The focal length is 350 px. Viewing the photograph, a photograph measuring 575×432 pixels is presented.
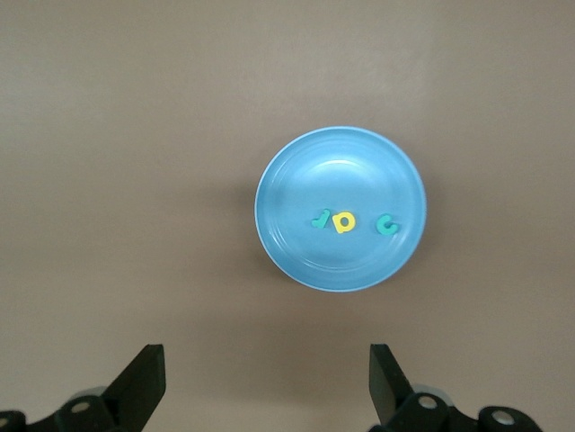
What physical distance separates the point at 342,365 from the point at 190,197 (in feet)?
1.010

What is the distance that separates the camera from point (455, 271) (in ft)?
1.432

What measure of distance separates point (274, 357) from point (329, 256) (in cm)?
17.1

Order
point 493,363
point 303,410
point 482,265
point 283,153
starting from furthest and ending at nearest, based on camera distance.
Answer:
point 303,410, point 493,363, point 482,265, point 283,153

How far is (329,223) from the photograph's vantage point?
0.432 meters

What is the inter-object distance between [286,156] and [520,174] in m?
0.274

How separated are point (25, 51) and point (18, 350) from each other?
428 millimetres

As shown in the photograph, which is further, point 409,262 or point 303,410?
point 303,410

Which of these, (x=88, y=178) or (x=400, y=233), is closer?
(x=400, y=233)

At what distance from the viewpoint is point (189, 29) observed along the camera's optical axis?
1.298ft

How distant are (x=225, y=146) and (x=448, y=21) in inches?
11.13

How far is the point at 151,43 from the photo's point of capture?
0.403 m

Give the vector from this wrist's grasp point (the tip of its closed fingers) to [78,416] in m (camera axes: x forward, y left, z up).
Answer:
(-0.066, 0.050, 0.006)

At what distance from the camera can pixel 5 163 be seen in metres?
0.456

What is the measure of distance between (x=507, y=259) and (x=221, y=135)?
38.3cm

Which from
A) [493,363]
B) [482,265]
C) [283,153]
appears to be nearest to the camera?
[283,153]

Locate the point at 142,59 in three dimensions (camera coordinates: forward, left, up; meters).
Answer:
(0.408, 0.175, 0.189)

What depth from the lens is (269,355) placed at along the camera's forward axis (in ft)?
1.606

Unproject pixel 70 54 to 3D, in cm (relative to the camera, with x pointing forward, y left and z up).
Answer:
(41.4, 26.4, 19.9)

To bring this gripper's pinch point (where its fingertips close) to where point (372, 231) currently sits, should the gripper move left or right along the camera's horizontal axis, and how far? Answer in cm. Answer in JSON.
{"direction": "right", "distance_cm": 11.1}

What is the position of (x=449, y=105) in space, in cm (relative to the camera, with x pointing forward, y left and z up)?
(39.1, -18.0, 12.9)

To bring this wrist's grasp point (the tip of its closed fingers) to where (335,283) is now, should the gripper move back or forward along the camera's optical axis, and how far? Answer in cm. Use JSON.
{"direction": "forward", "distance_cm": 26.8}

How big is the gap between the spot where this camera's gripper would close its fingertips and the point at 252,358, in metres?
0.358

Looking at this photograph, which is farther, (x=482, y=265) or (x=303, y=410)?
(x=303, y=410)

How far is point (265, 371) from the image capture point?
1.628 ft

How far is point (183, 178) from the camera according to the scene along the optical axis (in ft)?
1.441

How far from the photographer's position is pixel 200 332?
49.1 cm
